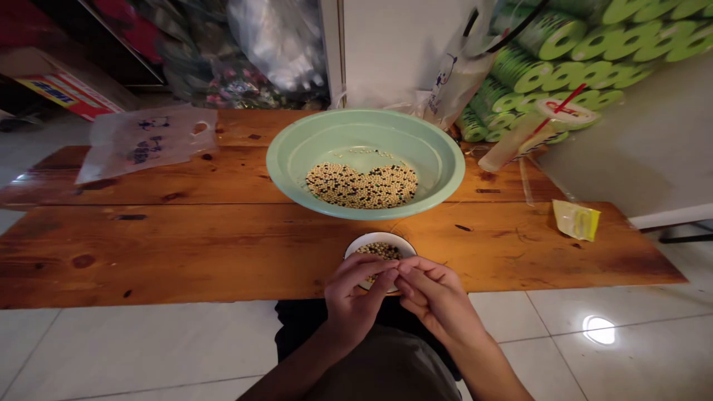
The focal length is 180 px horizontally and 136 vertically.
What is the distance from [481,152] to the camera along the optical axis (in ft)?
1.56

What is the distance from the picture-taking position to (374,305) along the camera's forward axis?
174mm

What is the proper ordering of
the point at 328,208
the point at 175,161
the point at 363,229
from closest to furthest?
the point at 328,208 → the point at 363,229 → the point at 175,161

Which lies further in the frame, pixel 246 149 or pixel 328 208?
pixel 246 149

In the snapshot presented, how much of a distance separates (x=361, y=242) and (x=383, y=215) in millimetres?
74

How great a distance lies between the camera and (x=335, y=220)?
1.146ft

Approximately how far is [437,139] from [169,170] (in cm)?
59.7

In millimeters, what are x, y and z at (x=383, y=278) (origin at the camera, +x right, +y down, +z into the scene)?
(23, 104, 182)

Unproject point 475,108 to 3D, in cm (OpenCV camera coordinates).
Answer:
(31.0, -34.1, 47.8)

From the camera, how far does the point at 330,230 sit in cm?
33.8

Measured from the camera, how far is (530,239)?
1.140 ft

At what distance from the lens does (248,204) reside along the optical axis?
0.36 meters

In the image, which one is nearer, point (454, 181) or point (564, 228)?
point (454, 181)

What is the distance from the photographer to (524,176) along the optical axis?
438mm

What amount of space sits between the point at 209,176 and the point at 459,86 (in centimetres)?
62.9

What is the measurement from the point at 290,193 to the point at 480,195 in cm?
40.2

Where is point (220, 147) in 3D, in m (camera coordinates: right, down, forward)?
(-0.357, -0.186, 0.445)

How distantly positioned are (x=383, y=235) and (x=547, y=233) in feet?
1.15

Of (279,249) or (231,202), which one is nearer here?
(279,249)

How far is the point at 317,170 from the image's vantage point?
1.354ft

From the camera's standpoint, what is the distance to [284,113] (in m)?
0.55

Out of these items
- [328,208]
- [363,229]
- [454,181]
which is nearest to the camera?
[328,208]

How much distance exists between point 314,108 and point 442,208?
3.169 ft
